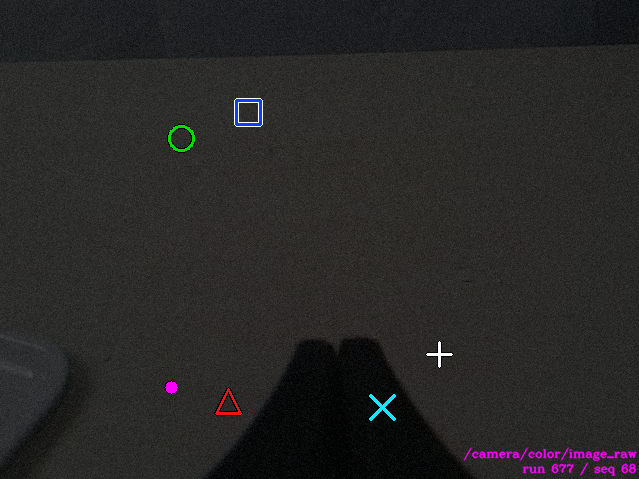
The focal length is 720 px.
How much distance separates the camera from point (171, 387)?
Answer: About 35.6 cm
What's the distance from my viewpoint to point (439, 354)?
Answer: About 36.0 cm
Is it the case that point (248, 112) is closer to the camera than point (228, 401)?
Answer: No
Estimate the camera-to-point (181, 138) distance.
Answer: About 55.7 cm
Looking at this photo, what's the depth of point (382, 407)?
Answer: About 9.3 cm
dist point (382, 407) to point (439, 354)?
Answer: About 27.5 cm
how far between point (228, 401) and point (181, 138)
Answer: About 26.9 cm
